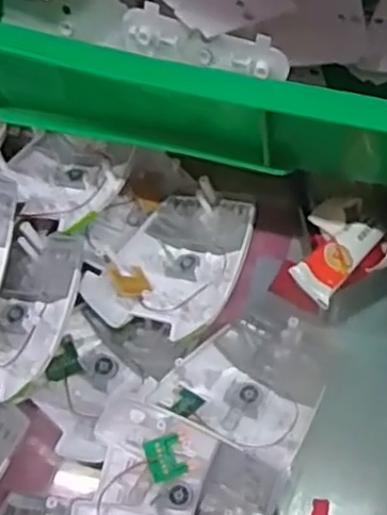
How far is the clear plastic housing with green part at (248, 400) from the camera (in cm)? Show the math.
Edges: (178, 359), (310, 428)
Real size ≈ 9.3 cm
Size in the image = √((310 − 178)² + (428 − 359)²) = 149 px
Focal length ≈ 710 px
Depth = focal length × real size ÷ size in the image = 710 × 9.3 ÷ 149 = 44.3 cm
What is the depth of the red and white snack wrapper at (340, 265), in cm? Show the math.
Edges: (377, 228), (317, 305)
Real size ≈ 5.9 cm
Size in the image = √((377 − 317)² + (305 − 228)²) = 98 px
Depth = focal length × real size ÷ size in the image = 710 × 5.9 ÷ 98 = 42.7 cm
